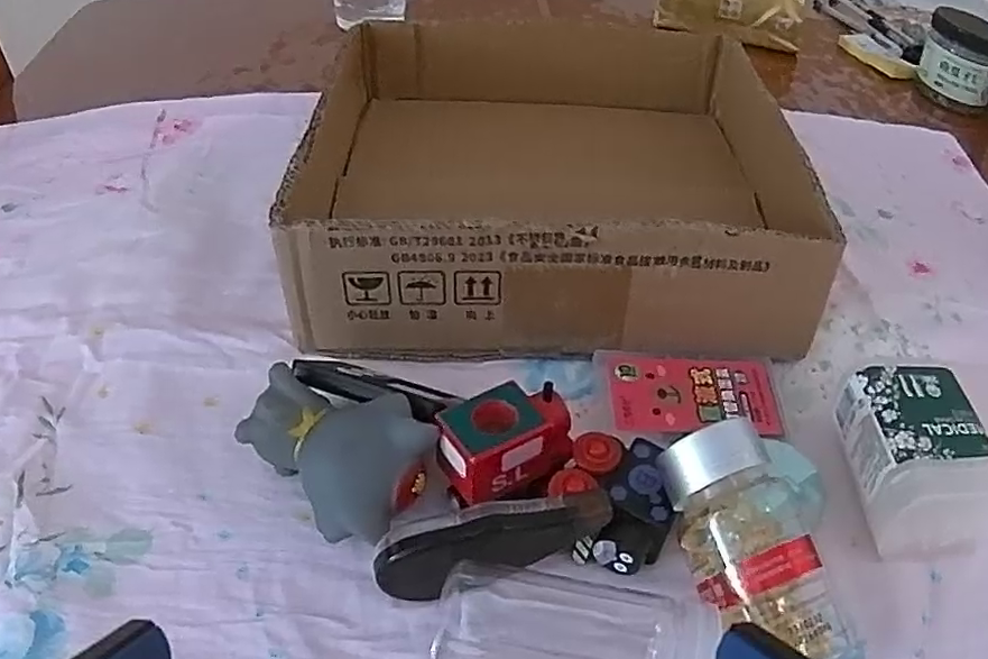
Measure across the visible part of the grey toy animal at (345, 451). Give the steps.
True size: about 7.2 cm
Opposite edges: (268, 386), (407, 504)
Size in the image = sqrt((407 - 268)^2 + (504 - 386)^2) = 182 px
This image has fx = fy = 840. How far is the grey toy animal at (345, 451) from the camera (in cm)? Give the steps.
Distance = focal length * true size / size in the image = 840 * 7.2 / 182 = 33.2 cm
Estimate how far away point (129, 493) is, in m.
0.340
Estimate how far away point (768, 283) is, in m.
0.344
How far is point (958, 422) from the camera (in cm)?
30.8
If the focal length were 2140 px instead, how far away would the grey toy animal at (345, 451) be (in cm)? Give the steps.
Distance = focal length * true size / size in the image = 2140 * 7.2 / 182 = 84.7 cm
